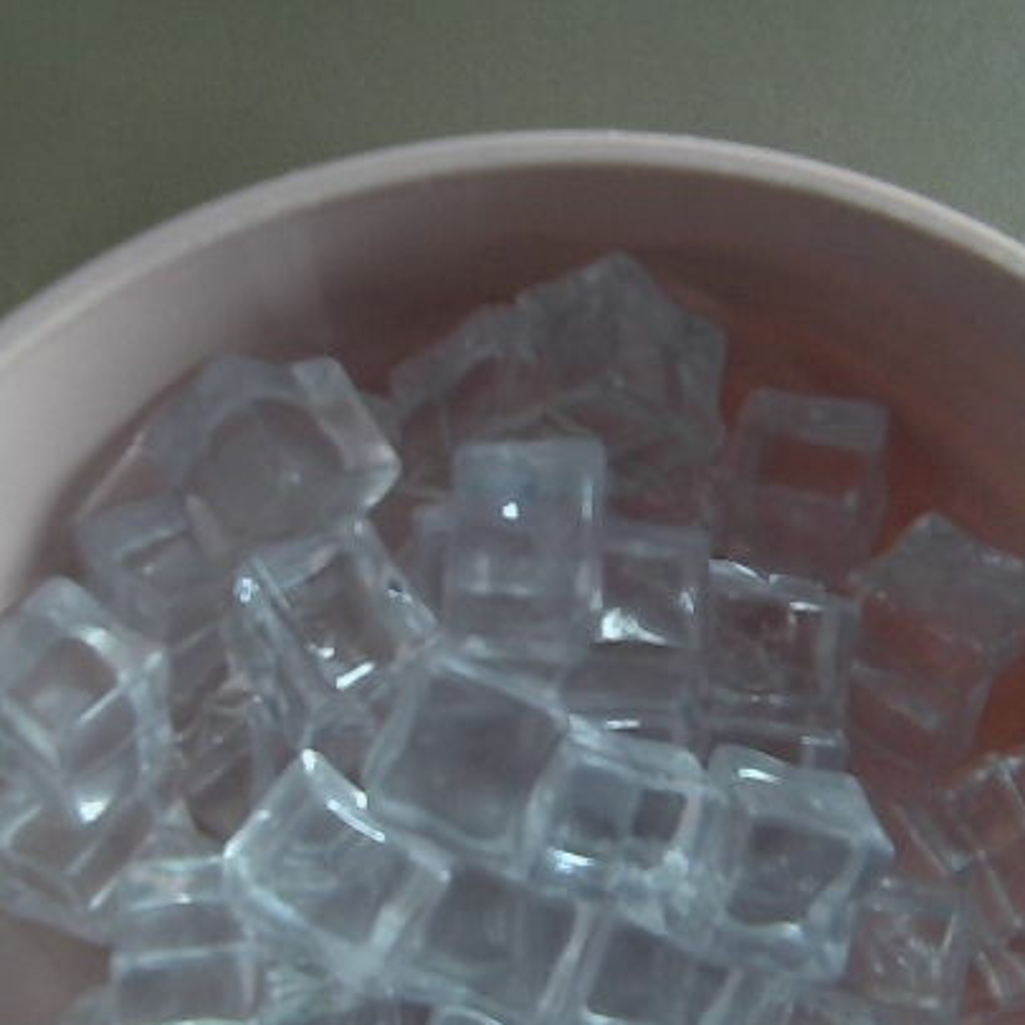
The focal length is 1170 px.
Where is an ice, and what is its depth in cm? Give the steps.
Position in the image: (67, 692)
Edge pixels: (6, 616), (131, 791)
Apparent size = sqrt((131 - 6)**2 + (791 - 616)**2) = 215 px
Actual size ~ 3.0 cm
Depth = focal length * actual size / apparent size = 1170 * 3.0 / 215 = 16.3 cm
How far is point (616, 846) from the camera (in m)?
0.161
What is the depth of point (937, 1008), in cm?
17.8
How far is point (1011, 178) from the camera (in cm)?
22.6
